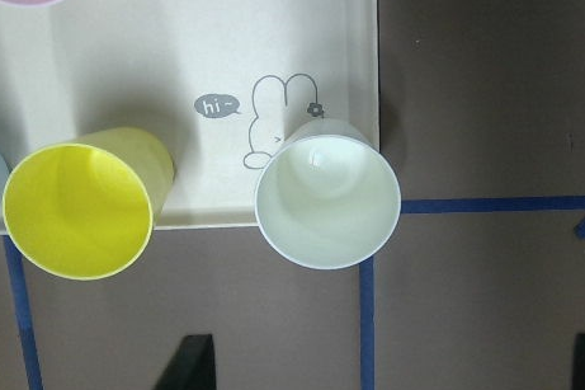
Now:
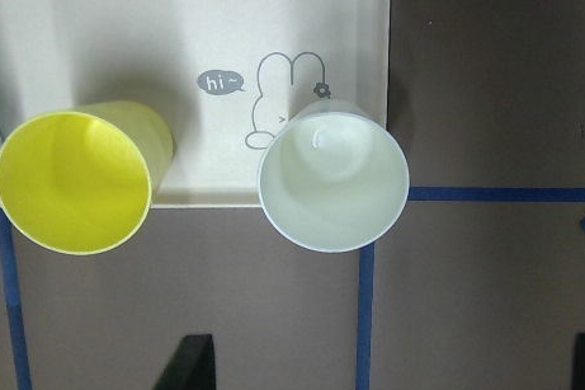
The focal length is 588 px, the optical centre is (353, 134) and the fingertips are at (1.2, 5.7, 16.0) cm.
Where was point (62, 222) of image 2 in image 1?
[69, 248]
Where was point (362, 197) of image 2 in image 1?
[357, 214]
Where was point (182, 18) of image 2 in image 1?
[177, 46]
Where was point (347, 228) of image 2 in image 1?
[343, 244]
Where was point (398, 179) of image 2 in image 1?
[390, 196]
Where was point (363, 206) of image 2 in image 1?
[358, 223]
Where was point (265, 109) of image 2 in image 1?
[261, 130]
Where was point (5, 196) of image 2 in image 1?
[13, 225]
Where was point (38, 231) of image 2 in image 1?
[46, 258]
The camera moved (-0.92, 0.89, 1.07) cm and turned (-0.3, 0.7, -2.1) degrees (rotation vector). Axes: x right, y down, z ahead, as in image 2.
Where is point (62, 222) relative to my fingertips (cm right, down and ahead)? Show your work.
In image 1: (69, 248)
Lens distortion: small
Without the rotation = (69, 248) rotated by (0.3, -0.7, 2.1) degrees = (56, 235)
Parallax in y = 235 − 222 = 13 px
Pixels from centre = 235 − 134 = 101 px
Depth = (focal length × move down − pixels from centre × move ahead) / parallax = (588 × 0.89 − 101 × 1.07) / 13 = (523.32 − 108.07) / 13 = 415.25 / 13 = 31.9 cm
Right of the camera = (x − centre x) × depth / focal length = (62 − 353) × 31.9 / 588 = -15.8 cm
Down from the camera = (y − centre y) × depth / focal length = (222 − 134) × 31.9 / 588 = 4.8 cm
From the fingertips = (right, down, depth) − fingertips = (-15.8, 4.8, 31.9) − (1.2, 5.7, 16.0) = (-17.0, -0.9, 15.9) cm
Would the fingertips close on that exact spot? no
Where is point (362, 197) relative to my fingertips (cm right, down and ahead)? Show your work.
In image 1: (357, 214)
Lens distortion: small
Without the rotation = (357, 214) rotated by (0.3, -0.7, 2.1) degrees = (347, 211)
Parallax in x = 347 − 362 = -15 px
Pixels from centre = 347 − 353 = -6 px
Depth = (focal length × move right − pixels from centre × move ahead) / parallax = (588 × (-0.92) − (-6) × 1.07) / (-15) = (-540.96 − (-6.42)) / (-15) = -534.54 / (-15) = 35.6 cm
Right of the camera = (x − centre x) × depth / focal length = (362 − 353) × 35.6 / 588 = 0.5 cm
Down from the camera = (y − centre y) × depth / focal length = (197 − 134) × 35.6 / 588 = 3.8 cm
From the fingertips = (right, down, depth) − fingertips = (0.5, 3.8, 35.6) − (1.2, 5.7, 16.0) = (-0.7, -1.9, 19.6) cm
Would the fingertips close on that exact spot? no
